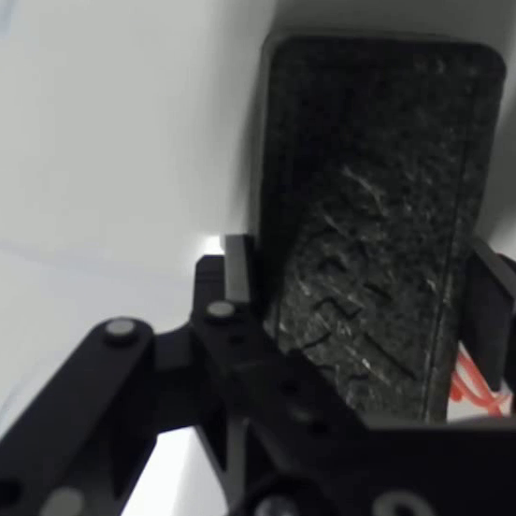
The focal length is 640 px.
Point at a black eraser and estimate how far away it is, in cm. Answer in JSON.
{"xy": [379, 138], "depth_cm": 14.1}
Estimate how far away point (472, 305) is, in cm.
15.0
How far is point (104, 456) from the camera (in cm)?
9.9
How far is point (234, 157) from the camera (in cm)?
17.3
